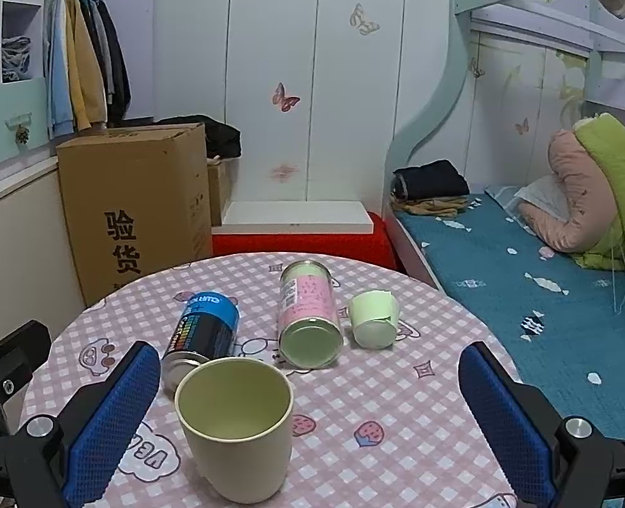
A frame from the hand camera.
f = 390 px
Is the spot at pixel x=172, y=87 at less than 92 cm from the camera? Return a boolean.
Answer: false
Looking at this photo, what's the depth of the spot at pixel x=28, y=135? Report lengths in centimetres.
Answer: about 99.1 cm
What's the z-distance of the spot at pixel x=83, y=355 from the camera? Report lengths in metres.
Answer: about 0.409 m
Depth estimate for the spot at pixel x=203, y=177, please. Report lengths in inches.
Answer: about 53.8 in
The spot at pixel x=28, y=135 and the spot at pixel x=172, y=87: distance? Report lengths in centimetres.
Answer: about 80.7 cm
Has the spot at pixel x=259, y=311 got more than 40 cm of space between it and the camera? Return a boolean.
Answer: true
